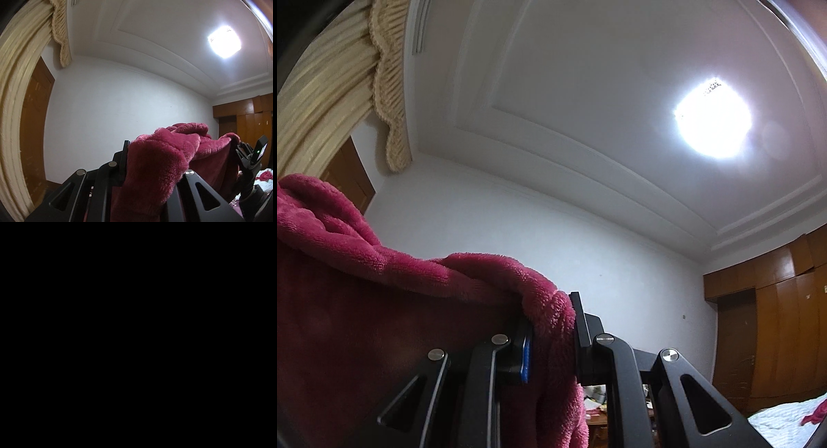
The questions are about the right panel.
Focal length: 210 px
the depth at the point at (620,288)?
(1) 216 centimetres
(2) 104 centimetres
=> 1
please estimate depth for the point at (544,154)
(1) 189 centimetres
(2) 65 centimetres
(3) 111 centimetres
(4) 322 centimetres
=> 1
the point at (737,242) vs the point at (473,264), which is further away
(1) the point at (737,242)
(2) the point at (473,264)
=> 1
